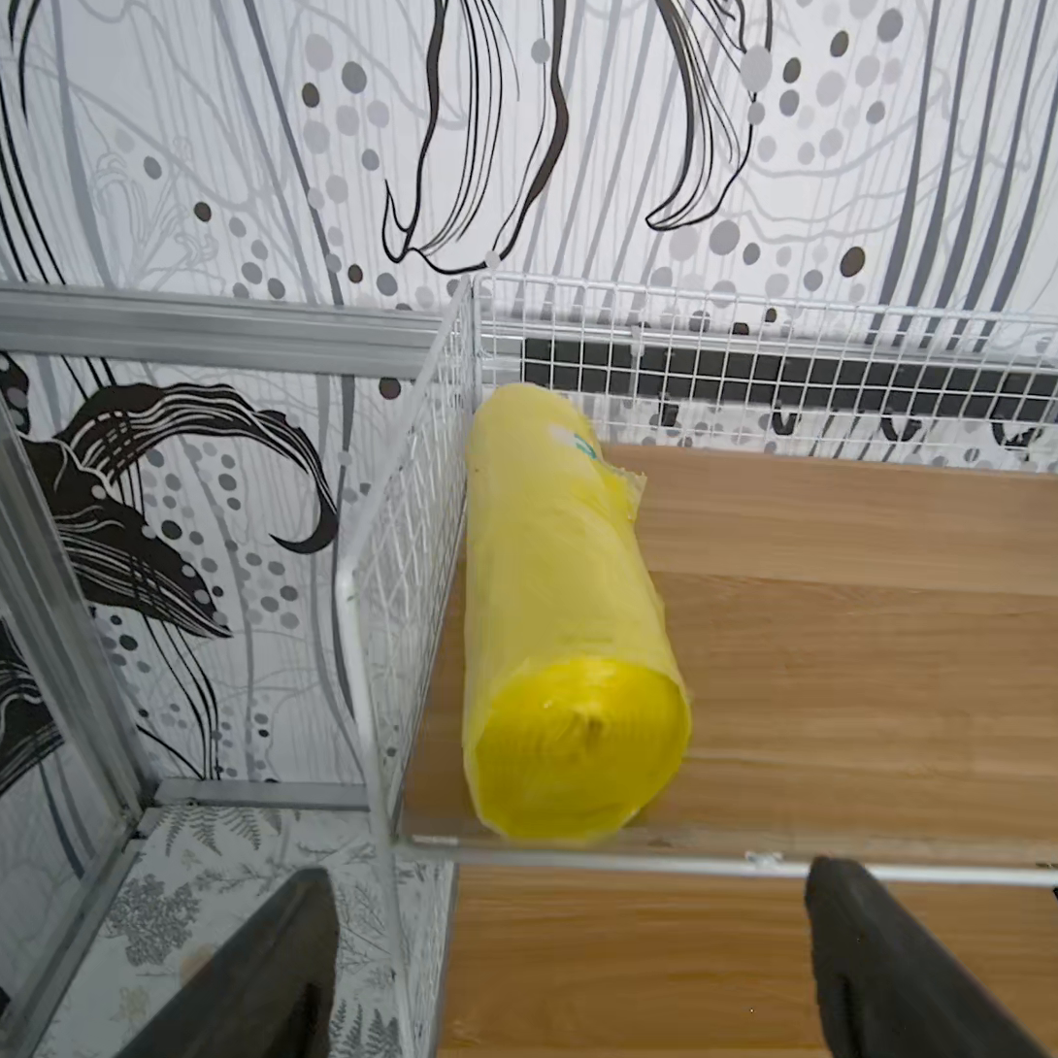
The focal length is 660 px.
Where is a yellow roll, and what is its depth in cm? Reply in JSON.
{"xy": [577, 707], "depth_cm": 13.4}
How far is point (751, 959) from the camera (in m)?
0.29
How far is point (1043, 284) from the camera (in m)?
0.41
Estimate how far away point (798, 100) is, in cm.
35.2
